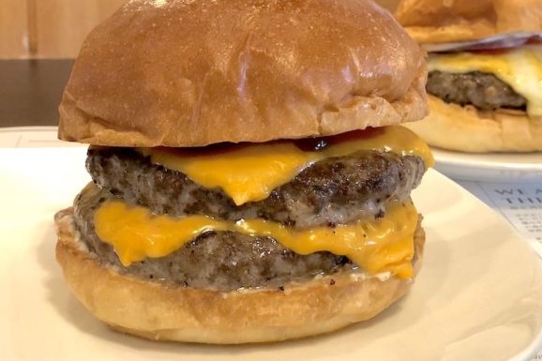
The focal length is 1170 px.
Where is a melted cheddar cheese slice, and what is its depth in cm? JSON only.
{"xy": [339, 239], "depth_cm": 33.8}
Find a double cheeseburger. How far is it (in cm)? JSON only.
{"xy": [244, 163], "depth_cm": 33.0}
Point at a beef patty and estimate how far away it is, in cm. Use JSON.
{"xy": [214, 256], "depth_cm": 33.2}
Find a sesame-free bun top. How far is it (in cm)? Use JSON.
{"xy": [242, 65], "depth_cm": 32.8}
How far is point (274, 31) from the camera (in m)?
0.333
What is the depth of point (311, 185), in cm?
33.7
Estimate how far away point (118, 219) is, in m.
0.340
